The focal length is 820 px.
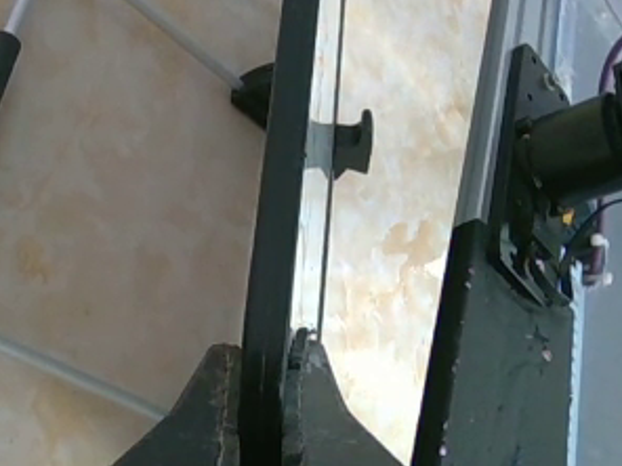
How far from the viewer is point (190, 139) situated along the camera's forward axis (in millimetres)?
328

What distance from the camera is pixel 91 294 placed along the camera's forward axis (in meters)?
0.27

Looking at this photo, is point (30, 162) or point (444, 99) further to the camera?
point (444, 99)

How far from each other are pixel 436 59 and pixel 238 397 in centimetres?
42.1

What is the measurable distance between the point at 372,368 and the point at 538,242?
18.7cm

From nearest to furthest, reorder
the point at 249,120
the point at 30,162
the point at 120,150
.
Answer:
the point at 30,162 → the point at 120,150 → the point at 249,120

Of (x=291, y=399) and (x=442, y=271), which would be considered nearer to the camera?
(x=291, y=399)

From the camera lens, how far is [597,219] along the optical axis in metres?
0.62

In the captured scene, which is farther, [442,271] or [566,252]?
[566,252]

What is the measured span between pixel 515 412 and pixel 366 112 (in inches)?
7.80

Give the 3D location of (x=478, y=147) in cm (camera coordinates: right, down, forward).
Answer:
(10.3, -5.2, 51.8)

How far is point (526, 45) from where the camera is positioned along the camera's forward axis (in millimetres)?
589

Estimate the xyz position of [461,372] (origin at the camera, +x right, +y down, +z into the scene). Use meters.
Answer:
(0.078, 0.073, 0.432)

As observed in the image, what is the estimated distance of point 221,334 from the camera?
313 mm

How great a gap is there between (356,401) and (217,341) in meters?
0.09

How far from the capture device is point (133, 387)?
27.5 centimetres

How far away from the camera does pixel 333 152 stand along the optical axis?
1.185 feet

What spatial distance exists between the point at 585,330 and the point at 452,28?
0.22 m

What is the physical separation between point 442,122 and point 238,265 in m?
0.21

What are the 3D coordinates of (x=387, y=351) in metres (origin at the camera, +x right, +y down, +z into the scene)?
(0.036, 0.057, 0.393)

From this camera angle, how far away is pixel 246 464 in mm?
106

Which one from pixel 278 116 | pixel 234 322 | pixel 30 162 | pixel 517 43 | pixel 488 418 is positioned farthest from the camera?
pixel 517 43

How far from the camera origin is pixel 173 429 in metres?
0.10
